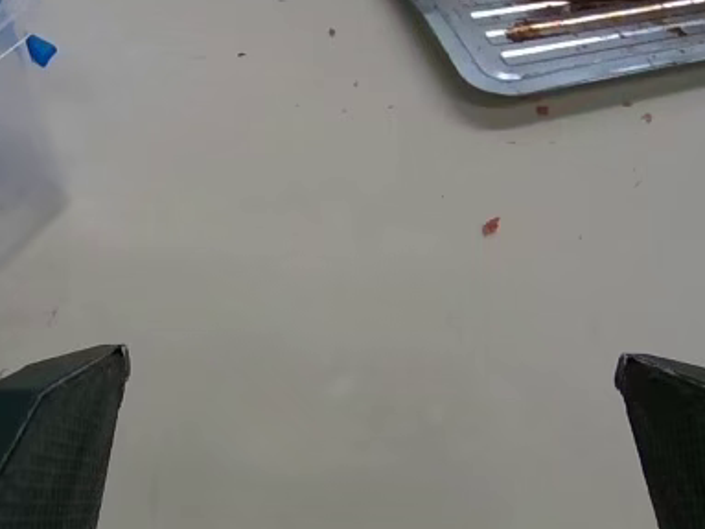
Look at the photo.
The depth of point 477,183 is 239 mm.
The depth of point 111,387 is 93 mm.
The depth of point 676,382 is 86 mm.
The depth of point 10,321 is 209 mm.
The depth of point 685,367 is 91 mm.
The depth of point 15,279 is 218 mm.
